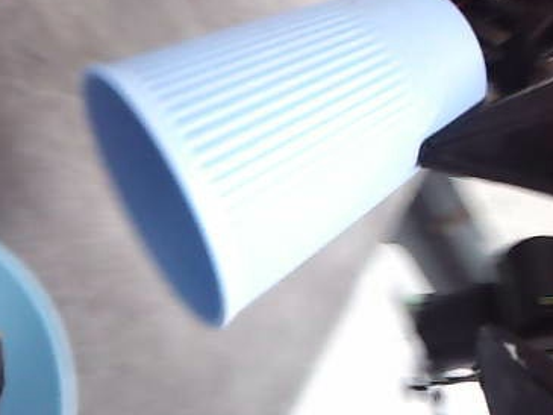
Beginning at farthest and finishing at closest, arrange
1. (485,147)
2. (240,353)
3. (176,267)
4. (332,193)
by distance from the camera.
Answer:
(240,353)
(485,147)
(176,267)
(332,193)

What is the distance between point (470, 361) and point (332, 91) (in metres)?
0.405

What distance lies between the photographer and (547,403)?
3.91 inches

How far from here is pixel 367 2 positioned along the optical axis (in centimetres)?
19.8

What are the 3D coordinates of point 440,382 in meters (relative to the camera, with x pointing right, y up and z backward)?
(0.128, -0.137, -0.554)

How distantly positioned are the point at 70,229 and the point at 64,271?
22mm

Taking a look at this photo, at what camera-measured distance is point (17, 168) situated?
313mm

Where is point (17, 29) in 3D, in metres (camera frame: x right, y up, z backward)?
(-0.131, 0.090, -0.340)

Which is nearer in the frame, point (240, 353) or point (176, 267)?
point (176, 267)

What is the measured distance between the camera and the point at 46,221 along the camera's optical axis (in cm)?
31.7

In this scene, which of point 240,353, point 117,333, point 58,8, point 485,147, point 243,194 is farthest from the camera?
point 240,353

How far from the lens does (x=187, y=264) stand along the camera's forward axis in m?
0.183

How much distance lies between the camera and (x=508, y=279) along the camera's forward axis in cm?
50.9

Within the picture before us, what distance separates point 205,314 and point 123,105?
0.187 feet

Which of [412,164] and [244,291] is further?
[412,164]

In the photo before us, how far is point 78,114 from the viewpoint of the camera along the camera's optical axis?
0.353m

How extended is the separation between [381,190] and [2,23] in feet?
0.774

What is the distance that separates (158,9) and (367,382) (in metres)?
0.291

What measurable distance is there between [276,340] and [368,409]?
0.101m

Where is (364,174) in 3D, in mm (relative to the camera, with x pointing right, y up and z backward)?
(22, 8, -176)

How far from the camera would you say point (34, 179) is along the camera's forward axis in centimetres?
31.9

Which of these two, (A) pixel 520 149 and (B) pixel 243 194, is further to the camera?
(A) pixel 520 149

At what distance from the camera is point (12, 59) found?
331 millimetres
